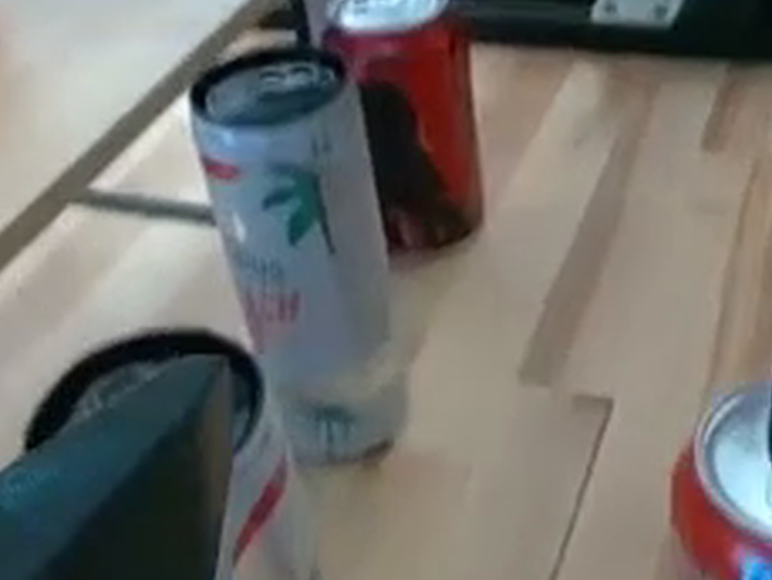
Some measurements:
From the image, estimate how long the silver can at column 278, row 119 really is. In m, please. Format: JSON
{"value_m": 0.160}
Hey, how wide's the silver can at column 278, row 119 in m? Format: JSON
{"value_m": 0.051}
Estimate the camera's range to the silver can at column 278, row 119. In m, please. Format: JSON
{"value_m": 0.346}
